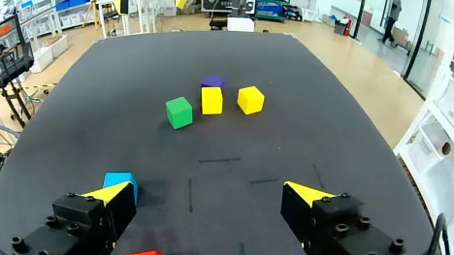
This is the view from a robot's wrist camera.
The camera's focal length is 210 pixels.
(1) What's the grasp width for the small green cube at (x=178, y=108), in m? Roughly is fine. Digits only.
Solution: 0.04
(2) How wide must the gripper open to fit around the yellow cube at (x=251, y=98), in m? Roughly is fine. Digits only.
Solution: 0.04
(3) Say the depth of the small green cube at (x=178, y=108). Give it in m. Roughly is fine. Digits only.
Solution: 0.29
